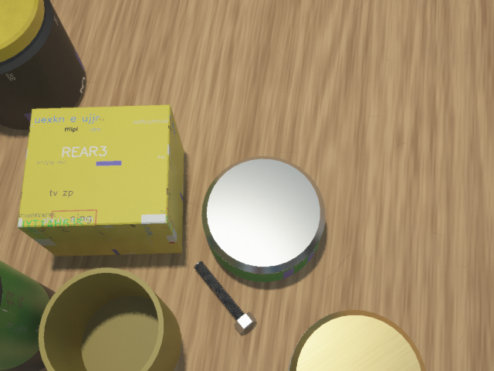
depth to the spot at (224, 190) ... 398 mm.
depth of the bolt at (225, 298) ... 398 mm.
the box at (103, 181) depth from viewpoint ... 361 mm.
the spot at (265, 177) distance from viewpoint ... 401 mm.
